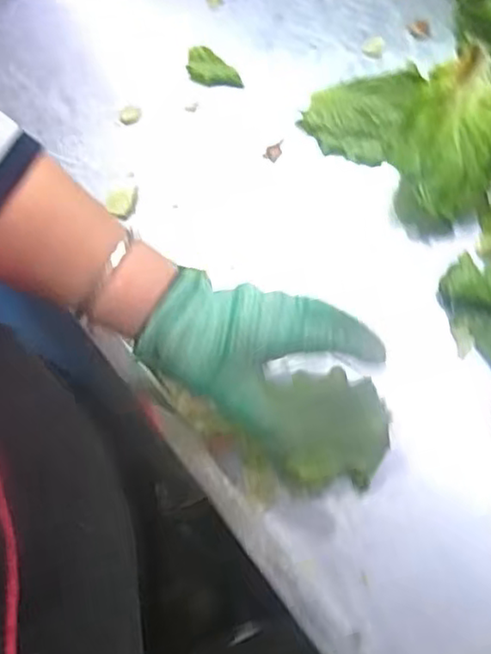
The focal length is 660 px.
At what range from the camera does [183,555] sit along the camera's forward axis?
1262 mm

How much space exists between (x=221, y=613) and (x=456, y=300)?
907 mm

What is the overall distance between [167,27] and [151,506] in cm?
90.8

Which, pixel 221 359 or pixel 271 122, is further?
pixel 271 122

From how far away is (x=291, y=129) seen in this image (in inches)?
22.56

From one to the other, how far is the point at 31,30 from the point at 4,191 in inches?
15.25

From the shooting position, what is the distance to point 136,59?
0.622 meters

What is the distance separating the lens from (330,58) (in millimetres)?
607

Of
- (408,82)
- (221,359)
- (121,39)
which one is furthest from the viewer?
(121,39)

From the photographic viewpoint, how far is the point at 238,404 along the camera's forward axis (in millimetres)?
383

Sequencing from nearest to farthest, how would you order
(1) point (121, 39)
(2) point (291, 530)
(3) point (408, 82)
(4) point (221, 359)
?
(4) point (221, 359)
(2) point (291, 530)
(3) point (408, 82)
(1) point (121, 39)

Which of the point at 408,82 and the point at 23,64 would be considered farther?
the point at 23,64

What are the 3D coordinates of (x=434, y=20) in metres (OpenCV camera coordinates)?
(0.185, -0.300, 0.605)

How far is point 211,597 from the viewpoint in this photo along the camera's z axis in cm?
122.3

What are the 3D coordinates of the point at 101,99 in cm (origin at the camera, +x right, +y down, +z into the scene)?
(-13.2, -21.2, 61.1)

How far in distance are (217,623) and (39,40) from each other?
0.981 meters

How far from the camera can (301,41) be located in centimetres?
61.4

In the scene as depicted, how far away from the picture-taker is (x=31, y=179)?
352 mm

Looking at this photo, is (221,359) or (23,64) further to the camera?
(23,64)

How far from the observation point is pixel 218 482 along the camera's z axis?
457mm

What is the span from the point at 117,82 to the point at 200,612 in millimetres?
946

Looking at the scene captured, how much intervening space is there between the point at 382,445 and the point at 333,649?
0.431 feet

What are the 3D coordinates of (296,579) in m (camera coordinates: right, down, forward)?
(0.035, 0.164, 0.443)
